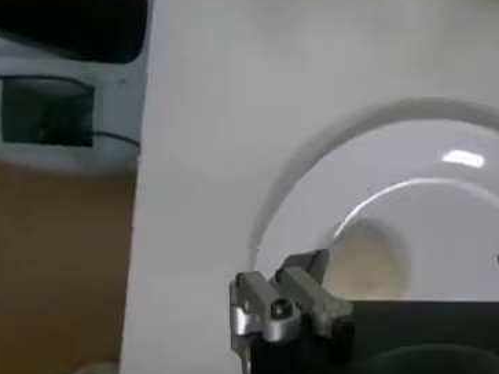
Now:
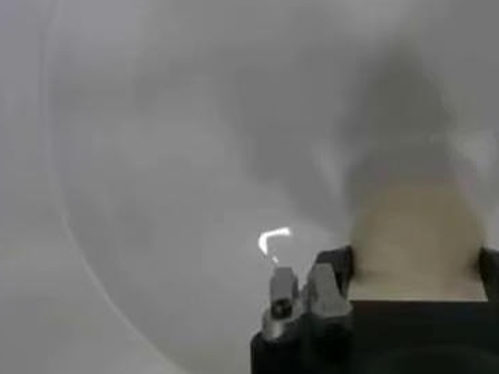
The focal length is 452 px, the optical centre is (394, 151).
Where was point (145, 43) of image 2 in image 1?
[303, 242]
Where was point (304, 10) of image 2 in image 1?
[393, 230]
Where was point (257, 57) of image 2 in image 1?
[362, 254]
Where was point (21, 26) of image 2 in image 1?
[234, 220]
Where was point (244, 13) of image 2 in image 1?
[359, 229]
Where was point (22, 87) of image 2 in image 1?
[227, 254]
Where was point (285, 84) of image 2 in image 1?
[375, 271]
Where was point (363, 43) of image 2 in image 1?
[424, 252]
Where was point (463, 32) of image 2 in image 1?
[483, 252]
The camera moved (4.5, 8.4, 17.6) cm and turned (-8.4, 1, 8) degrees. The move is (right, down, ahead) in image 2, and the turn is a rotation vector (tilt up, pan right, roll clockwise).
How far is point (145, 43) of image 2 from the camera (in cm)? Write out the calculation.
Match in image 1: (303, 242)
Lens distortion: small
Corrected for the turn = (303, 242) rotated by (8.4, -1, -8) degrees = (305, 187)
Parallax in x = 305 - 145 = 160 px
Pixels from centre = 305 - 394 = -89 px
Depth = (focal length * move right - pixels from centre * move ahead) / parallax = (452 * 4.5 - (-89) * 17.6) / 160 = (2034 - (-1566.4)) / 160 = 3600.4 / 160 = 22.5 cm
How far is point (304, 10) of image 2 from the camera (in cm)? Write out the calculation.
Match in image 1: (393, 230)
Lens distortion: small
Corrected for the turn = (393, 230) rotated by (8.4, -1, -8) degrees = (391, 163)
Parallax in y = 163 - 10 = 153 px
Pixels from centre = 163 - 151 = 12 px
Depth = (focal length * move down - pixels from centre * move ahead) / parallax = (452 * 8.4 - 12 * 17.6) / 153 = (3796.8 - 211.2) / 153 = 3585.6 / 153 = 23.4 cm
